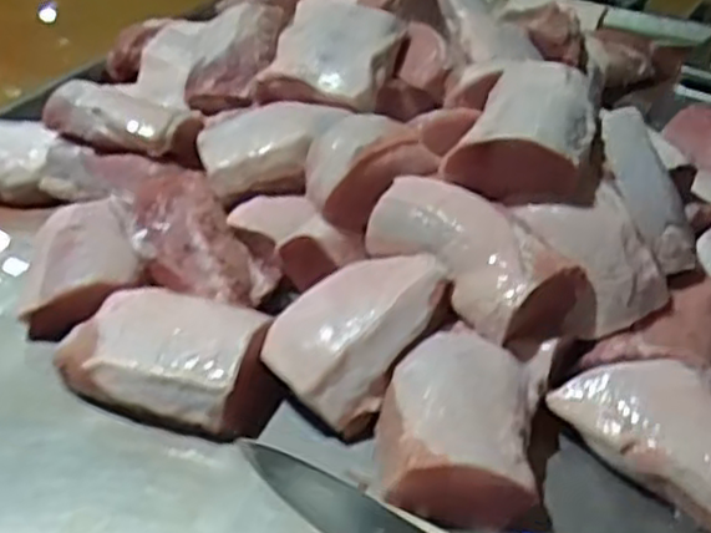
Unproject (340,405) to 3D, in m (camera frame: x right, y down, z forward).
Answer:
(-0.013, 0.119, 0.749)

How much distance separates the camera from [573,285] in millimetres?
767

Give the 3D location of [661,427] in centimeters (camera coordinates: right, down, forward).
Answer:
(24.4, 12.9, 69.7)

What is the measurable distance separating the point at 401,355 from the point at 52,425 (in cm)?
31.4

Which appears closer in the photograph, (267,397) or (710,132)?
(267,397)

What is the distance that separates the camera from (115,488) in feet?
2.36

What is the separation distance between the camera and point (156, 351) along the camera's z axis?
2.606 ft

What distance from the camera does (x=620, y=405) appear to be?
72.3 cm

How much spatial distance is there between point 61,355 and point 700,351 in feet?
1.88

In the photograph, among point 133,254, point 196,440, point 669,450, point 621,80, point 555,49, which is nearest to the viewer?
point 669,450

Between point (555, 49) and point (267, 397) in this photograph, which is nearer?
point (267, 397)

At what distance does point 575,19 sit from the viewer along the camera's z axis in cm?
131.2

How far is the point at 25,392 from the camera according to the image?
0.81 m

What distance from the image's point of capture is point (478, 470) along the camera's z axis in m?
0.67

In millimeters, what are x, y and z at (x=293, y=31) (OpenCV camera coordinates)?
(-85, -319, 1193)

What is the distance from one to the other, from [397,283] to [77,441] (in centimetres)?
31.2

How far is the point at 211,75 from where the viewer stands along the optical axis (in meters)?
1.10

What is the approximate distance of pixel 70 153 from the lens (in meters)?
1.02

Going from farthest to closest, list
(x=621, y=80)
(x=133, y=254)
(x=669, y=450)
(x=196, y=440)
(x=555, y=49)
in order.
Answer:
(x=621, y=80), (x=555, y=49), (x=133, y=254), (x=196, y=440), (x=669, y=450)

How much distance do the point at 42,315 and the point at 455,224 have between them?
40.3cm

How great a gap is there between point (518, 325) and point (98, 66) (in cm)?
88.2

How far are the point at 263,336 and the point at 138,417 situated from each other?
129mm

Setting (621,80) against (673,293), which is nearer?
(673,293)
